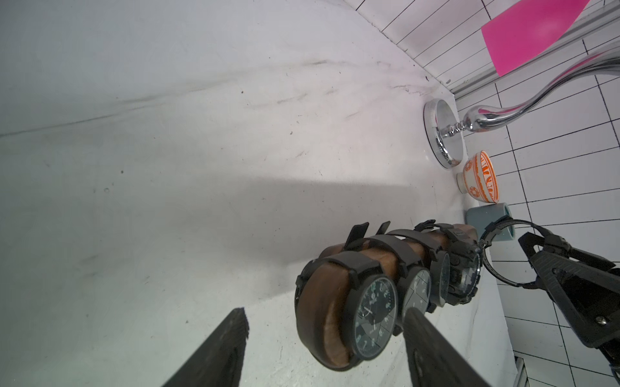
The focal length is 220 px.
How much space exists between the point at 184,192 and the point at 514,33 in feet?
1.50

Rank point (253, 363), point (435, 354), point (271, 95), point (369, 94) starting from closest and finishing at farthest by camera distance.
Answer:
point (435, 354), point (253, 363), point (271, 95), point (369, 94)

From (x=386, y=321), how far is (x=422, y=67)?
1.916ft

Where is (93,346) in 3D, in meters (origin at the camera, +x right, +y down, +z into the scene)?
(-0.110, 0.069, 0.105)

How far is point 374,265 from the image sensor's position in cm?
11.9

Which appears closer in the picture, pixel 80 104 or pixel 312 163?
pixel 80 104

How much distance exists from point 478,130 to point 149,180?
53.6 centimetres

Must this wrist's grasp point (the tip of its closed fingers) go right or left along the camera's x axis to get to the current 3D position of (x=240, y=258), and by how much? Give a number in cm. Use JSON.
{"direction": "left", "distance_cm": 5.8}

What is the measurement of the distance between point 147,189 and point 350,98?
0.794ft

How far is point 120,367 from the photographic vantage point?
0.360ft

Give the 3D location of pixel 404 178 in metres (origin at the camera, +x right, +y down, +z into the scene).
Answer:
(0.132, -0.023, 0.342)

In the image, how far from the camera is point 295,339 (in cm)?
17.4

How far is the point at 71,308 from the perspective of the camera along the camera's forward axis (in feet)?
0.34

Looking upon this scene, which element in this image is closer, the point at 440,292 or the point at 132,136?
the point at 132,136

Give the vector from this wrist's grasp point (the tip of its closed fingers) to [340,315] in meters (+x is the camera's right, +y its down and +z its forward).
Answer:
(0.009, 0.002, 0.006)

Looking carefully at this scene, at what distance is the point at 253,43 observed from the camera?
200 millimetres

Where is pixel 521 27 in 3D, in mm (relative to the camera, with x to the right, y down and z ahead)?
(284, -222, 307)

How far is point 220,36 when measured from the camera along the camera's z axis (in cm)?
18.0

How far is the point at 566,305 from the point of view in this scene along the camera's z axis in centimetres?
20.4

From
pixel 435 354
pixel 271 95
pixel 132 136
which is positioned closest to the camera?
pixel 435 354

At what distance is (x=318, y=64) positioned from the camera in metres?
0.26

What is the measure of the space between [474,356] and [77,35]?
23.92 inches

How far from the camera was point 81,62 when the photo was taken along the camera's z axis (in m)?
0.12

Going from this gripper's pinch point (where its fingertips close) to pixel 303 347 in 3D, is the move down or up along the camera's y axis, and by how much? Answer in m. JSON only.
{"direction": "down", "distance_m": 0.065}

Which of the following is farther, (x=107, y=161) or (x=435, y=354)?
(x=107, y=161)

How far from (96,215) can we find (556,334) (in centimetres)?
85.3

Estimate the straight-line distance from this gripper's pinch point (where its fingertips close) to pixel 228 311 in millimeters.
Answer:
83
